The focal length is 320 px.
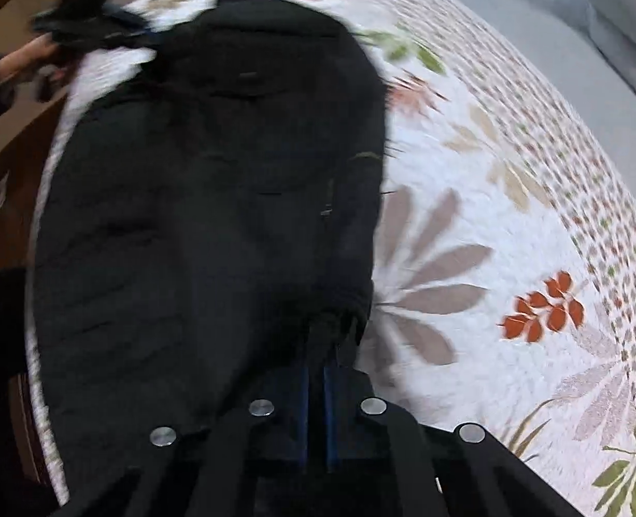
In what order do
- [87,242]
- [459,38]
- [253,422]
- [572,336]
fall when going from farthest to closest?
[459,38], [87,242], [572,336], [253,422]

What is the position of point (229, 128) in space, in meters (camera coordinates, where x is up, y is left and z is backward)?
(0.128, 0.086, -0.288)

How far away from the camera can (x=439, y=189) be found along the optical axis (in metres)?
0.29

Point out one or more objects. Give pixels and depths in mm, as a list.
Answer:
- pants (211,195): 271 mm
- quilt (522,247): 263 mm

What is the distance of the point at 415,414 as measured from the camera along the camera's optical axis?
0.22 m

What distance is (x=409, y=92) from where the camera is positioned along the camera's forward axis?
13.23 inches

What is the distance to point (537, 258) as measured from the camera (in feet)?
0.84

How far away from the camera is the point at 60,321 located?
22.7cm

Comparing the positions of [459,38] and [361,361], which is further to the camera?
[459,38]

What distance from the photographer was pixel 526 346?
0.748ft

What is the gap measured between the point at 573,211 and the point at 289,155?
312 millimetres

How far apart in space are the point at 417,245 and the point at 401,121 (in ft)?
0.49

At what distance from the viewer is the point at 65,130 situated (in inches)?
14.84

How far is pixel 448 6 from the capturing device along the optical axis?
0.41 m

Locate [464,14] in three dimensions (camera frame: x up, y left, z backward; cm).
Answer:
(43.2, -25.9, -39.6)

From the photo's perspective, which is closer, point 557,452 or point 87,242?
point 557,452

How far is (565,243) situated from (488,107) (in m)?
0.19

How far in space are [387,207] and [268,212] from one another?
0.11 metres
